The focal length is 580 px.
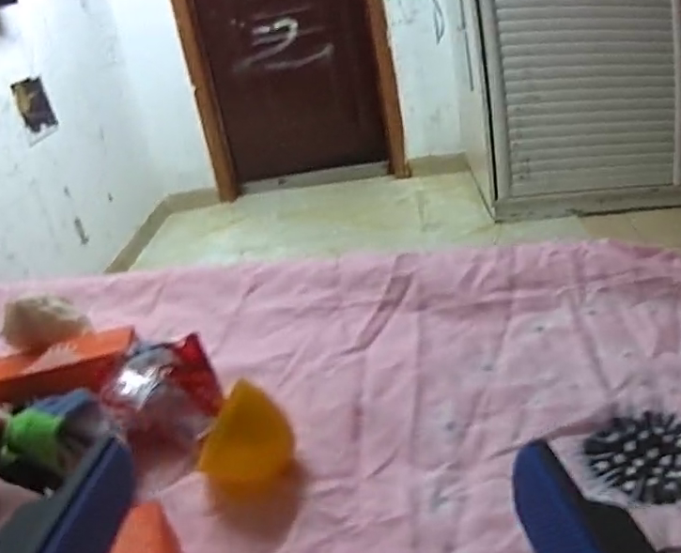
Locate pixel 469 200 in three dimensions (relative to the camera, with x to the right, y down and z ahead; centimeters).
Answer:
(52.9, -31.5, 233.1)

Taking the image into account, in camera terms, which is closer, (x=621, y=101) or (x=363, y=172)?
(x=621, y=101)

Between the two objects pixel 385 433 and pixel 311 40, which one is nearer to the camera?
pixel 385 433

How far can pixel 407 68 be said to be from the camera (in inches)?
95.46

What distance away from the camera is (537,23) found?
1.734 m

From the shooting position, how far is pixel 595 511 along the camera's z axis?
8.5 centimetres

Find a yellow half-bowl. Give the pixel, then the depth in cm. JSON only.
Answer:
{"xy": [247, 431], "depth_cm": 20.9}

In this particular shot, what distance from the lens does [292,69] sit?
2534mm

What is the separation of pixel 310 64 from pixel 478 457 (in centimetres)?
254.5

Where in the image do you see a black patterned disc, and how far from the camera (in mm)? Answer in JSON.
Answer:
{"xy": [646, 450], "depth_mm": 196}

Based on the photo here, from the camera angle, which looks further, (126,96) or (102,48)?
(126,96)

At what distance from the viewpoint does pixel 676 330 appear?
25.0 cm

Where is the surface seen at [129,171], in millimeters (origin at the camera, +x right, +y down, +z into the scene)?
(-932, -474, 2421)

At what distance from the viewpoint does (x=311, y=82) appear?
100.94 inches

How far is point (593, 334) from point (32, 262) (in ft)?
5.833

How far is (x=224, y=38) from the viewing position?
8.072ft

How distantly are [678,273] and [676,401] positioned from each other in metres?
0.105

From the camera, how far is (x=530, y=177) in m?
2.021

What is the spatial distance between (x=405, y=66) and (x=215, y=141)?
937 millimetres
